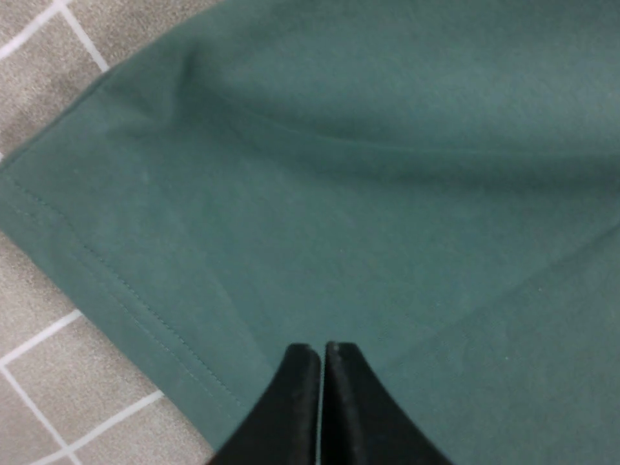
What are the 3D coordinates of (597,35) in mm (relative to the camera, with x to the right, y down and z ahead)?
(73, -50, 149)

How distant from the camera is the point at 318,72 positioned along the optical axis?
16.2 centimetres

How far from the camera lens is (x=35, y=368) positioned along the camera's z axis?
20.2 cm

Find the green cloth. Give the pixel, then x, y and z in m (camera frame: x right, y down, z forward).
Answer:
[409, 194], at (0.029, -0.011, 0.168)

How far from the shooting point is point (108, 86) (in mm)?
171

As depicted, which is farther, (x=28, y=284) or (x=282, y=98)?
(x=28, y=284)

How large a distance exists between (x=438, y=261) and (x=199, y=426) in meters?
0.099

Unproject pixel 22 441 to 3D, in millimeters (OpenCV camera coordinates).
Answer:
(-104, 76, 211)

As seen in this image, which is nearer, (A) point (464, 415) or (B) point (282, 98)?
(B) point (282, 98)

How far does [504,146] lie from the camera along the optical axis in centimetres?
16.1

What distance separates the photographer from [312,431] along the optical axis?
0.277 feet

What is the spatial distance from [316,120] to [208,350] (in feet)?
0.273

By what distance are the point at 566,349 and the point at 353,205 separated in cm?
7.8

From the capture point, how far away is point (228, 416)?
197mm

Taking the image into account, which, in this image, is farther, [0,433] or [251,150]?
[0,433]

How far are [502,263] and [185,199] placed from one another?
0.315 feet

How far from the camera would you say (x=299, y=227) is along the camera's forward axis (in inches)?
6.89

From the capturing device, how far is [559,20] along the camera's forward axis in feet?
0.494
